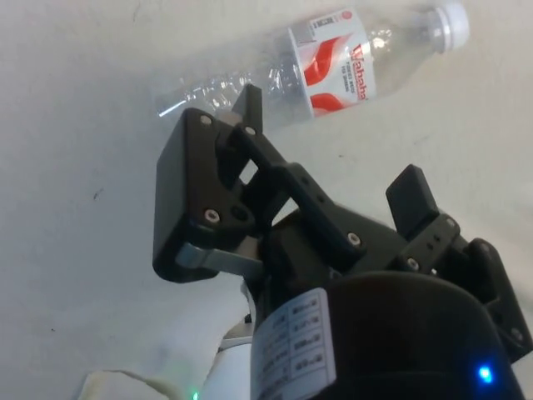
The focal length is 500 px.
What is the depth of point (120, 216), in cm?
48.5
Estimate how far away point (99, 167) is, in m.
0.45
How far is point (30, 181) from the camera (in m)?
0.45
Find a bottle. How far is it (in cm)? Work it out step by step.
Pixel: (333, 67)
Endpoints: (161, 116), (467, 19)
Apparent span = √((467 - 161)² + (116 - 19)²) = 321 px
Real span ≈ 22.3 cm
Distance = focal length × real span / apparent span = 500 × 22.3 / 321 = 34.7 cm
